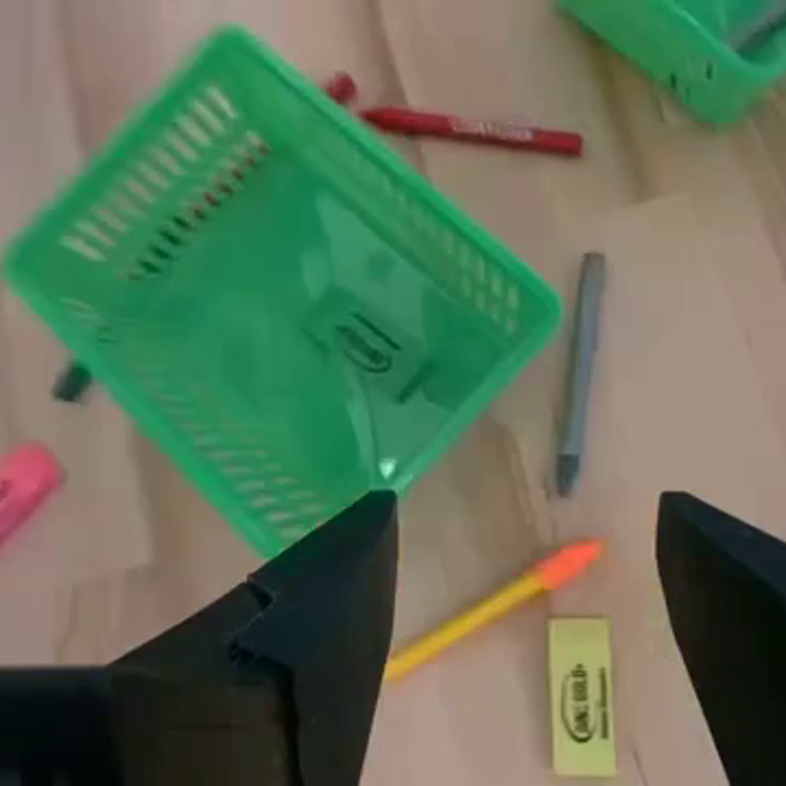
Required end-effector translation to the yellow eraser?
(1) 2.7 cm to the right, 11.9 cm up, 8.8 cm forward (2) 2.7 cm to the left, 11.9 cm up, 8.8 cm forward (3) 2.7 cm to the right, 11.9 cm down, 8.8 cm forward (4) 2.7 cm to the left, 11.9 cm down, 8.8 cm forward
(3)
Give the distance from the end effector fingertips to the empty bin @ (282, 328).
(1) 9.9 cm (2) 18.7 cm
(2)
